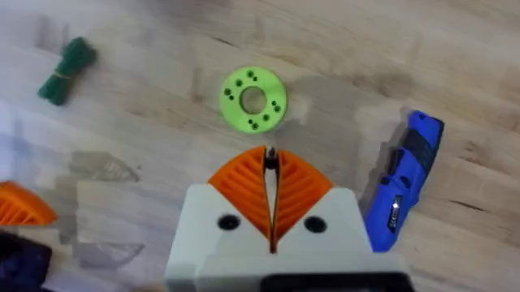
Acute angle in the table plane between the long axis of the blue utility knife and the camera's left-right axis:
69°
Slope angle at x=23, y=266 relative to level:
8°
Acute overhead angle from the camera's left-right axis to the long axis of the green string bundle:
49°
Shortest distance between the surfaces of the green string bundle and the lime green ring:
7 in
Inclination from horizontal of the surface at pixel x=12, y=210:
6°
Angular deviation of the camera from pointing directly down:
11°
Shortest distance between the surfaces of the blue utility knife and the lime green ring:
6 in
